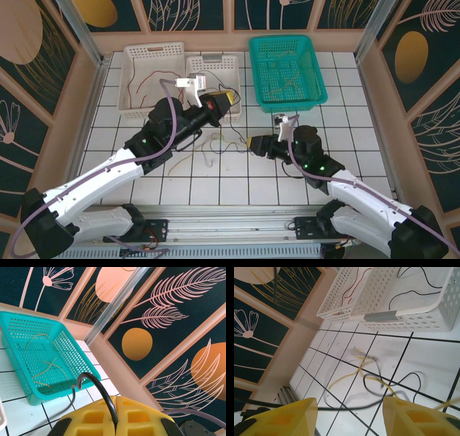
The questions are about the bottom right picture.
**Question:** whats closer to the camera the point at (382, 376) or the point at (253, 273)
Tell me briefly.
**Answer:** The point at (382, 376) is nearer the lens.

**Question:** whats closer to the camera the point at (375, 335) or the point at (424, 379)
Tell me briefly.
**Answer:** The point at (424, 379) is nearer the lens.

**Question:** whats closer to the camera the point at (254, 406) or the point at (375, 428)
Tell me briefly.
**Answer:** The point at (375, 428) is nearer the lens.

**Question:** What's the camera depth reading for the point at (280, 303)? In mm, please. Tell me briefly.
**Answer:** Looks like 663 mm.

**Question:** The point at (254, 406) from the point at (424, 379), distance? In mm, please. Tell me briefly.
**Answer:** Roughly 754 mm in a straight line.

